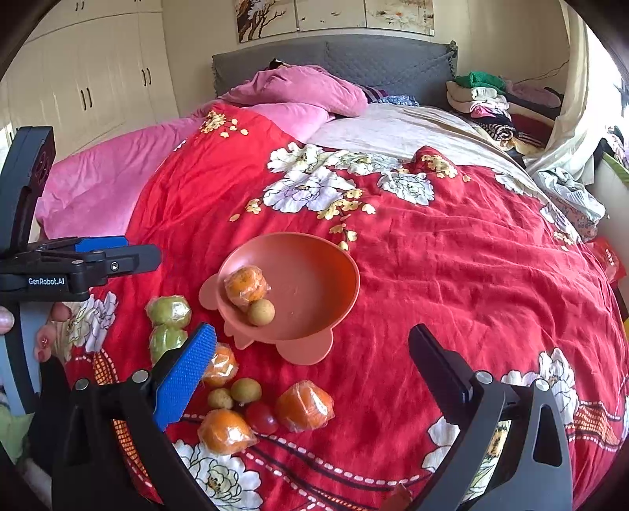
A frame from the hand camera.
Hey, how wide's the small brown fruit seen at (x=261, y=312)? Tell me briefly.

roughly 1.1 in

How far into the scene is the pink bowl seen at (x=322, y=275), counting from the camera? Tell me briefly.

Around 10.2 in.

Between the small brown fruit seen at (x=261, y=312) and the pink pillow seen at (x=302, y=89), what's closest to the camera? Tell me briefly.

Going with the small brown fruit.

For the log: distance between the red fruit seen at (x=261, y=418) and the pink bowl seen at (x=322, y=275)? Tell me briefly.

Close to 6.2 in.

